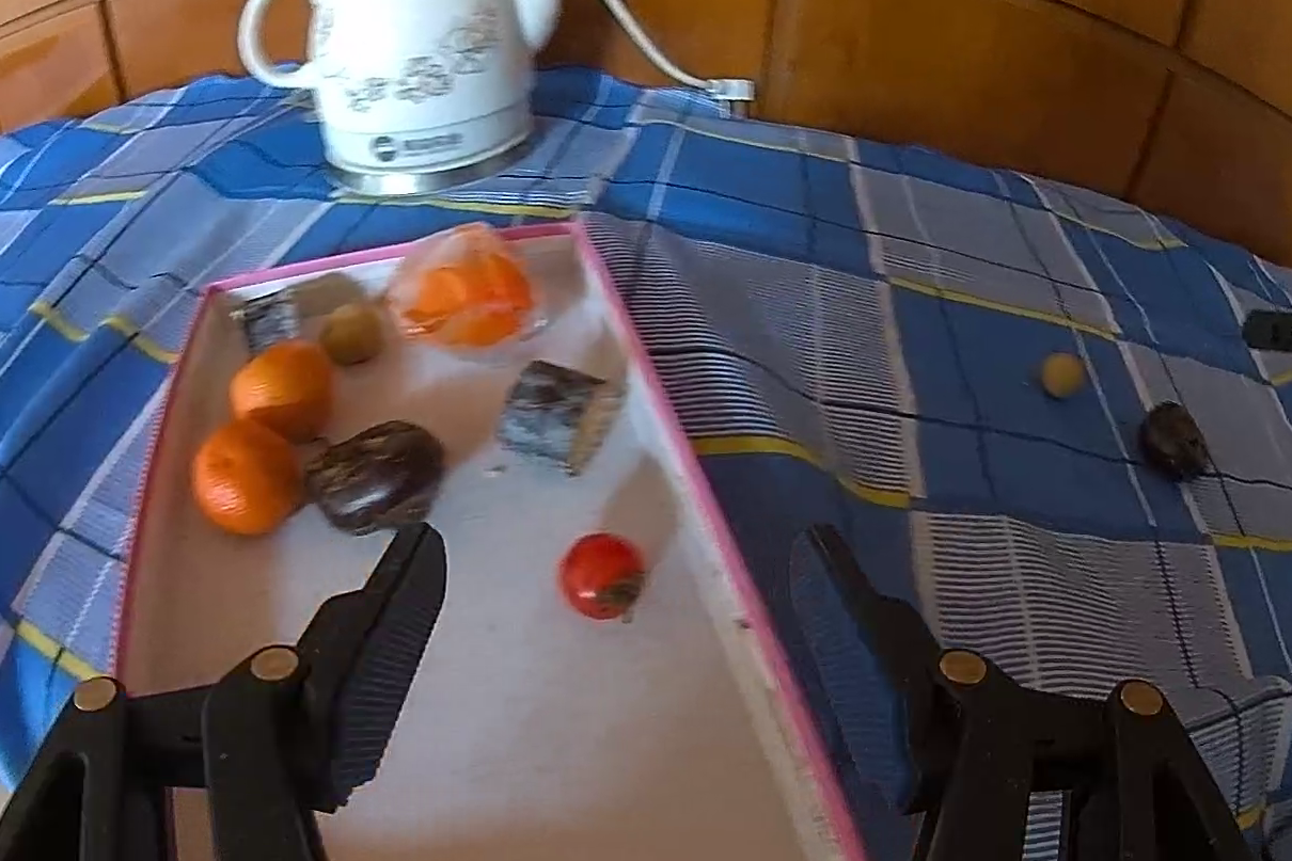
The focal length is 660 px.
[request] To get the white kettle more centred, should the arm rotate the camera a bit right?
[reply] no
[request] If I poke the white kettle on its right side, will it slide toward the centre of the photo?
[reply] no
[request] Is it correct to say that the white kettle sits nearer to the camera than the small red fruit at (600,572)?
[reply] no
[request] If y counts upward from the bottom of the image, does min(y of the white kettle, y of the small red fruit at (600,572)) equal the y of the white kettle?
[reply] no
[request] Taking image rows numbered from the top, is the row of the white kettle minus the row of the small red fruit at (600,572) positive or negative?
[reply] negative
